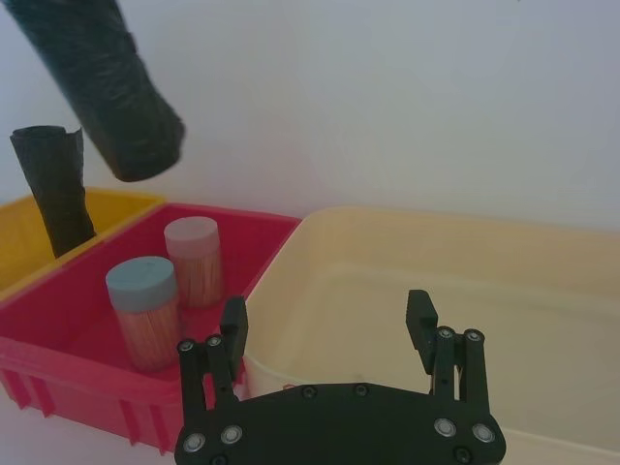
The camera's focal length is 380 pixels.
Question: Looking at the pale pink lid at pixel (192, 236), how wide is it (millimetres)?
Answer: 47

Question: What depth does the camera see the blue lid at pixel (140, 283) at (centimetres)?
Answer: 28.0

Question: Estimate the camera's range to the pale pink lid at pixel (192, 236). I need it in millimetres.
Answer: 347

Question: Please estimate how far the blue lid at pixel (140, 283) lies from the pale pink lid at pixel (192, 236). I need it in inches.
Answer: 3.0

